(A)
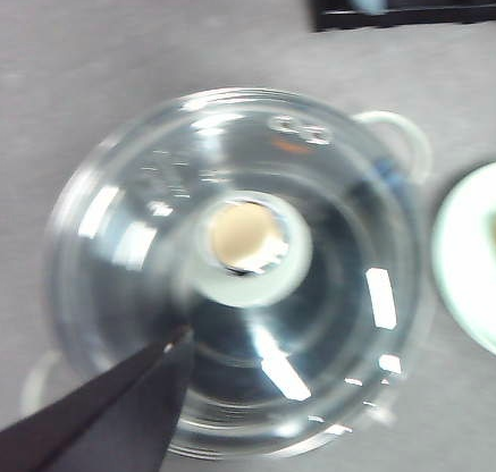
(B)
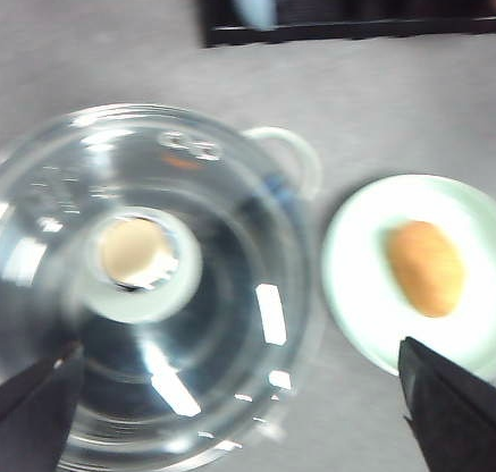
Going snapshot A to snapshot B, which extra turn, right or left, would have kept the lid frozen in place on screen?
left
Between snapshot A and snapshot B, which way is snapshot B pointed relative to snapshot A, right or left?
right
